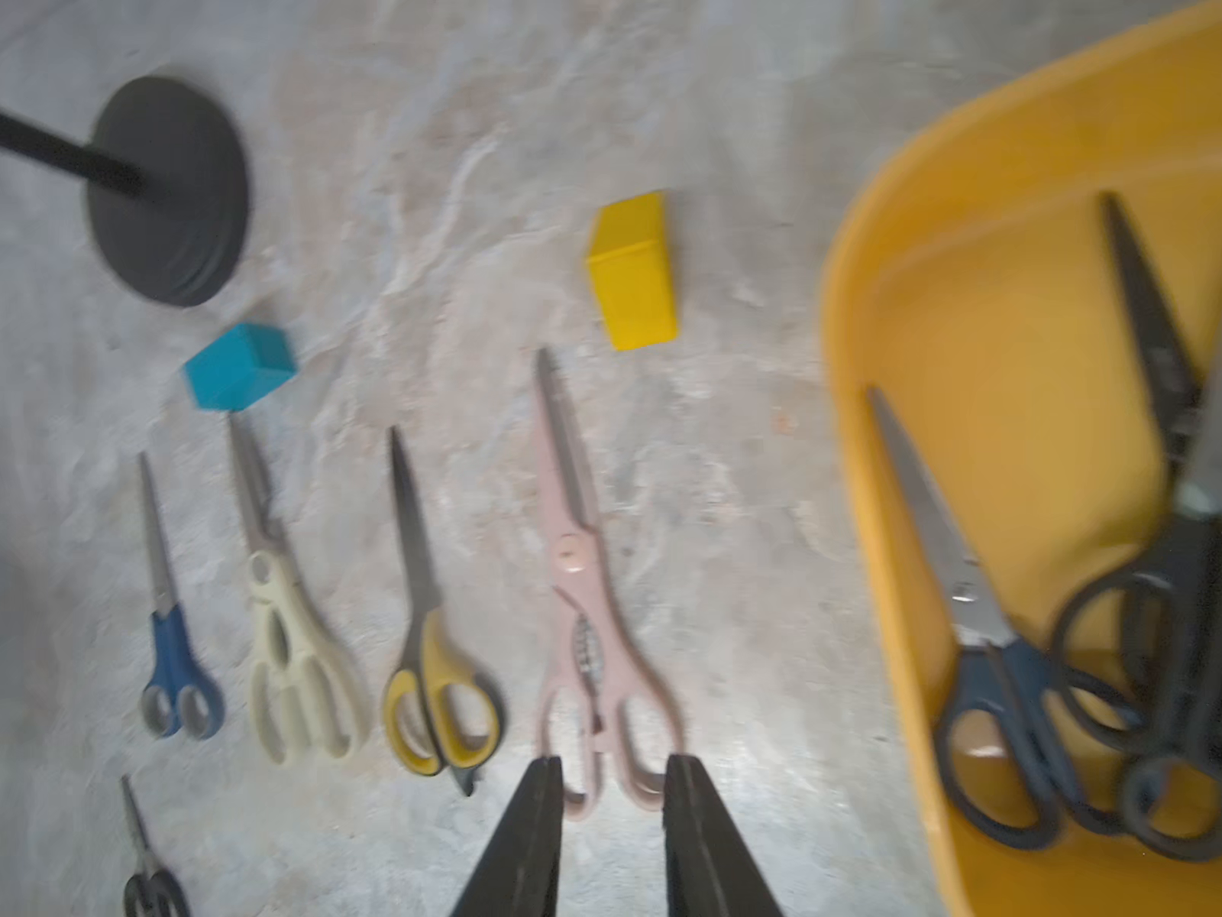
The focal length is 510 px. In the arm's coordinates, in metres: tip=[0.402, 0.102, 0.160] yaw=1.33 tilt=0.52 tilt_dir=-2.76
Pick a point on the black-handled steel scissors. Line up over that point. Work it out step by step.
Black-handled steel scissors: at (1003, 682)
Going straight down, the gripper lands at: (721, 581)
Offset right in the picture ≈ 0.104 m
Offset up in the picture ≈ -0.025 m
Picture right, in the arm's axes = (cos(yaw), sin(yaw)) = (cos(1.33), sin(1.33)) = (0.238, 0.971)
Picture up, in the arm's axes = (-sin(yaw), cos(yaw)) = (-0.971, 0.238)
Move = offset right × picture right + offset up × picture up = 0.104 × (0.238, 0.971) + (-0.025) × (-0.971, 0.238) = (0.049, 0.095) m
Target = tip + move = (0.402, 0.102) + (0.049, 0.095) = (0.451, 0.197) m
Length of the move = √(0.049² + 0.095²) = 0.107 m
Lined up to begin with (within 0.02 m)? 0.107 ≥ 0.02, so no
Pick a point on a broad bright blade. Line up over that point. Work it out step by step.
Broad bright blade: at (978, 622)
Going straight down, the gripper lands at: (721, 581)
Offset right in the picture ≈ 0.096 m
Offset up in the picture ≈ -0.004 m
Picture right, in the arm's axes = (cos(yaw), sin(yaw)) = (cos(1.33), sin(1.33)) = (0.238, 0.971)
Picture up, in the arm's axes = (-sin(yaw), cos(yaw)) = (-0.971, 0.238)
Move = offset right × picture right + offset up × picture up = 0.096 × (0.238, 0.971) + (-0.004) × (-0.971, 0.238) = (0.027, 0.092) m
Target = tip + move = (0.402, 0.102) + (0.027, 0.092) = (0.429, 0.194) m
Length of the move = √(0.027² + 0.092²) = 0.096 m
Lined up to begin with (within 0.02 m)? 0.096 ≥ 0.02, so no
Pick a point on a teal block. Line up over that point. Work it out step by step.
Teal block: at (240, 367)
Going straight down, the gripper lands at: (721, 581)
Offset right in the picture ≈ -0.252 m
Offset up in the picture ≈ 0.094 m
Picture right, in the arm's axes = (cos(yaw), sin(yaw)) = (cos(1.33), sin(1.33)) = (0.238, 0.971)
Picture up, in the arm's axes = (-sin(yaw), cos(yaw)) = (-0.971, 0.238)
Move = offset right × picture right + offset up × picture up = -0.252 × (0.238, 0.971) + 0.094 × (-0.971, 0.238) = (-0.151, -0.222) m
Target = tip + move = (0.402, 0.102) + (-0.151, -0.222) = (0.251, -0.120) m
Length of the move = √((-0.151)² + (-0.222)²) = 0.268 m
Lined up to begin with (within 0.02 m)? 0.268 ≥ 0.02, so no
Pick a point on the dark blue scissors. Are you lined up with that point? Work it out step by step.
Dark blue scissors: at (179, 698)
Going straight down, the gripper lands at: (721, 581)
Offset right in the picture ≈ -0.352 m
Offset up in the picture ≈ -0.101 m
Picture right, in the arm's axes = (cos(yaw), sin(yaw)) = (cos(1.33), sin(1.33)) = (0.238, 0.971)
Picture up, in the arm's axes = (-sin(yaw), cos(yaw)) = (-0.971, 0.238)
Move = offset right × picture right + offset up × picture up = -0.352 × (0.238, 0.971) + (-0.101) × (-0.971, 0.238) = (0.014, -0.366) m
Target = tip + move = (0.402, 0.102) + (0.014, -0.366) = (0.416, -0.264) m
Length of the move = √(0.014² + (-0.366)²) = 0.366 m
Lined up (within 0.02 m)? 0.366 ≥ 0.02, so no
